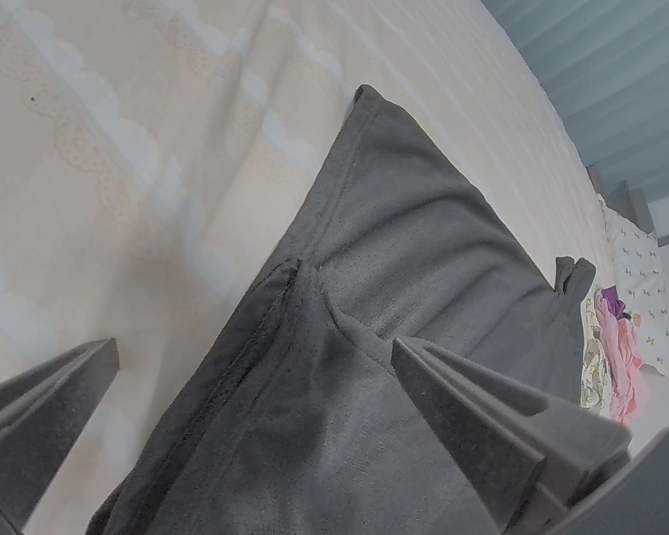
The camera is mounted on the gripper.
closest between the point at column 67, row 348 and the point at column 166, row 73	The point at column 67, row 348.
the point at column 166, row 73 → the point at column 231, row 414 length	6 inches.
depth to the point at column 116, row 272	4 inches.
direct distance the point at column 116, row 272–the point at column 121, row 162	2 inches.
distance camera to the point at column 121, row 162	4 inches.
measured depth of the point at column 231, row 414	4 inches.
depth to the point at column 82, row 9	3 inches.
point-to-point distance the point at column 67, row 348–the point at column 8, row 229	2 inches.
